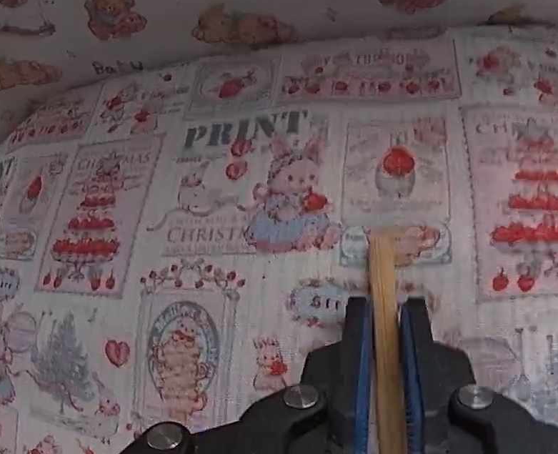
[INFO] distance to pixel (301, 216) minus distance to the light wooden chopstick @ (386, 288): 23 mm.
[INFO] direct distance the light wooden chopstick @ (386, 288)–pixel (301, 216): 39 mm.
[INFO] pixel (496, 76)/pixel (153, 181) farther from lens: Pixel (153, 181).
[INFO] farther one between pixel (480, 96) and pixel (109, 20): Pixel (109, 20).
